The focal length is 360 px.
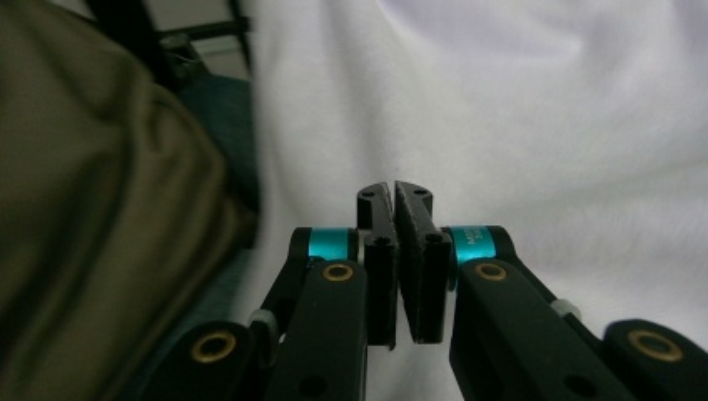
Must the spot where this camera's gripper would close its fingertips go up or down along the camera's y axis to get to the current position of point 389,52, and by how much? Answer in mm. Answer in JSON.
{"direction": "up", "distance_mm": 93}

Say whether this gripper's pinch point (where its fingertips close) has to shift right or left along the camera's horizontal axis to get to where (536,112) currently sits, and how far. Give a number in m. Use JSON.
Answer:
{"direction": "right", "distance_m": 0.093}

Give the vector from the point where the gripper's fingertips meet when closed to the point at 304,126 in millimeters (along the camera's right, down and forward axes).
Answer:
(-36, -48, 94)

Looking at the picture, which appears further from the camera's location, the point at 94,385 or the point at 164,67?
the point at 164,67

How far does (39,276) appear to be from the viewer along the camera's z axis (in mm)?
184

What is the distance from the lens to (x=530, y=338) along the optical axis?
0.174 ft

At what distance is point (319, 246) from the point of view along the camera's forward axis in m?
0.087

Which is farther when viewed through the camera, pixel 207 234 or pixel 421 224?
pixel 207 234

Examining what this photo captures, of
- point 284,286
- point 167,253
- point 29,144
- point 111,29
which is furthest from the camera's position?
point 111,29

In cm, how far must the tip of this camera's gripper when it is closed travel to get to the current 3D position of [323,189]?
8.4

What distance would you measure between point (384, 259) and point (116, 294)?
20.0 cm

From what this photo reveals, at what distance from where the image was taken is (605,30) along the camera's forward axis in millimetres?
215

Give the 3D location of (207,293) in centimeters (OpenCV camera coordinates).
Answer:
(-10.4, 6.7, 25.9)

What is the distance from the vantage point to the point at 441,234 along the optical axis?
8.2 cm

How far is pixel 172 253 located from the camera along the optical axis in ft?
0.791

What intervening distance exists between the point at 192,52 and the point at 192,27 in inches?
8.01

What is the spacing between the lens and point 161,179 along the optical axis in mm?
243

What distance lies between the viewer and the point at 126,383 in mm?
222

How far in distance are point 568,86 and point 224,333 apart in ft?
0.730

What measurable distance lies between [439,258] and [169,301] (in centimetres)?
22.2

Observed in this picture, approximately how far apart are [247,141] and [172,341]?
7.24 inches

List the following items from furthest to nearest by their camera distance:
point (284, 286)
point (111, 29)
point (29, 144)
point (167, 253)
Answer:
point (111, 29), point (167, 253), point (29, 144), point (284, 286)

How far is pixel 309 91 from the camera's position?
0.709 feet

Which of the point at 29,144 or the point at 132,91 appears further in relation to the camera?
the point at 132,91

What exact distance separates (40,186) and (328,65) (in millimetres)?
168

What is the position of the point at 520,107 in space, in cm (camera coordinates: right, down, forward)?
(9.4, -5.2, 20.4)

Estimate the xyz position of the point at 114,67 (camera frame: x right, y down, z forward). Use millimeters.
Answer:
(-179, -99, 269)
